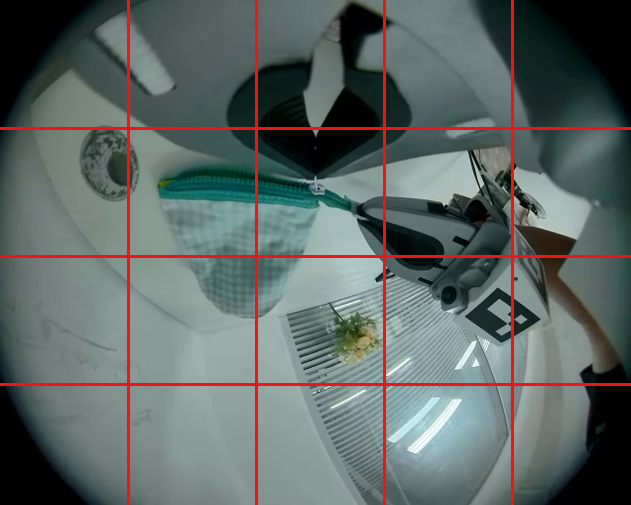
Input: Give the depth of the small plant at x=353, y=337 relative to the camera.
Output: 44.4 centimetres
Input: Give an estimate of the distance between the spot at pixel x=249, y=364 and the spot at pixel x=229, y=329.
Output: 13.8 centimetres
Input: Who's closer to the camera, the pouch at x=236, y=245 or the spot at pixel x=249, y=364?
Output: the pouch at x=236, y=245
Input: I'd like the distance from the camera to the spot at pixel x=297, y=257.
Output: 19.3 centimetres
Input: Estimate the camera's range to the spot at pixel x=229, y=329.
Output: 44.6 centimetres
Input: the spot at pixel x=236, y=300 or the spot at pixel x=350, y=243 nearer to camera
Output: the spot at pixel x=236, y=300
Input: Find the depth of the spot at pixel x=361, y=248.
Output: 31.6 centimetres
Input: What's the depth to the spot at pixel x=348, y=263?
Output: 35.6 centimetres
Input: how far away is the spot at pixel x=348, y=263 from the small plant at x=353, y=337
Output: 27.0 centimetres
